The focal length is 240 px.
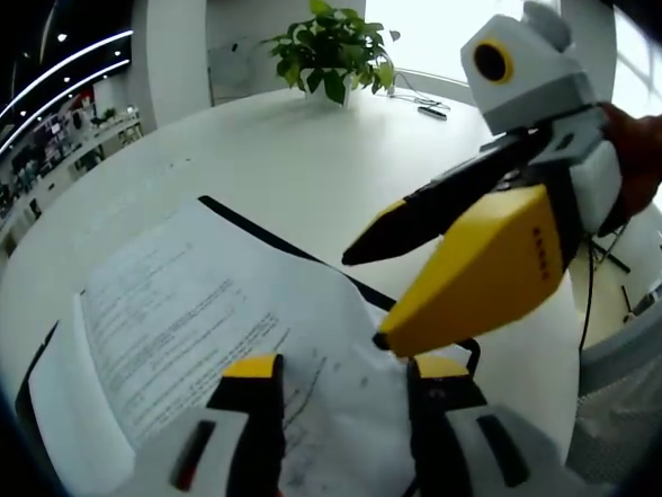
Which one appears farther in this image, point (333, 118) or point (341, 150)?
point (333, 118)

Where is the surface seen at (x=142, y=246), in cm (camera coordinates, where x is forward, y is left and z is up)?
(18.8, 19.6, 0.2)

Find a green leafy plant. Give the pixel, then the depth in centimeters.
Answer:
[331,51], 46.5 centimeters

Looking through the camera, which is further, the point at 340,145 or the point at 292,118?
the point at 292,118

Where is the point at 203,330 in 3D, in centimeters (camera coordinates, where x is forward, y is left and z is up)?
(13.2, 8.4, -5.3)

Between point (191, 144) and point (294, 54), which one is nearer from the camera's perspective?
point (191, 144)

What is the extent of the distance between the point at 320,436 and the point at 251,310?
88mm

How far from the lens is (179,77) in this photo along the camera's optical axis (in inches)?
64.20

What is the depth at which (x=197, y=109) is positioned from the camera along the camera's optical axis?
207.9 centimetres

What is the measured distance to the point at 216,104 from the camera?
8.831 feet

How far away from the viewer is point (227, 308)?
14.5 cm

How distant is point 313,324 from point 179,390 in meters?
0.096

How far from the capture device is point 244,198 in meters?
0.252

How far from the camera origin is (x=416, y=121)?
1.821 ft

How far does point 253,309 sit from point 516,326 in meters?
0.195

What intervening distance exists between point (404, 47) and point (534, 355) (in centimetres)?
240.4

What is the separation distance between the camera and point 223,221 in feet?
0.710

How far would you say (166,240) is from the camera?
0.640ft
